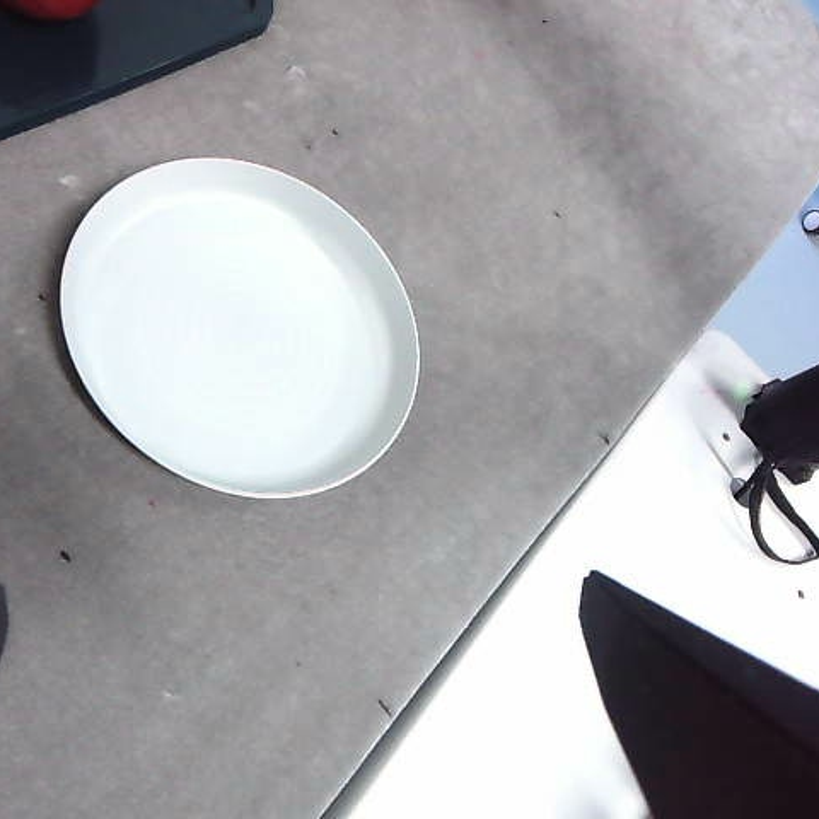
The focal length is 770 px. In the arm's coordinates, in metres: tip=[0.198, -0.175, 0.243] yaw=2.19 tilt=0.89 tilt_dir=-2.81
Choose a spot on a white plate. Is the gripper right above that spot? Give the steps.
White plate: pixel (239, 325)
Where the gripper would land: (118, 730)
Gap right in the image: about 0.040 m
Gap up in the image: about 0.194 m
Image right, in the arm's axes = (cos(yaw), sin(yaw)) = (cos(2.19), sin(2.19)) = (-0.580, 0.814)
Image up, in the arm's axes = (-sin(yaw), cos(yaw)) = (-0.814, -0.580)
Move = gap right * image right + gap up * image up = 0.040 * (-0.580, 0.814) + 0.194 * (-0.814, -0.580) = (-0.181, -0.080) m
Target = tip + move = (0.198, -0.175) + (-0.181, -0.080) = (0.017, -0.255) m
Length of the move = sqrt((-0.181)^2 + (-0.080)^2) = 0.198 m
Lined up (within 0.02 m)? 0.198 >= 0.02, so no
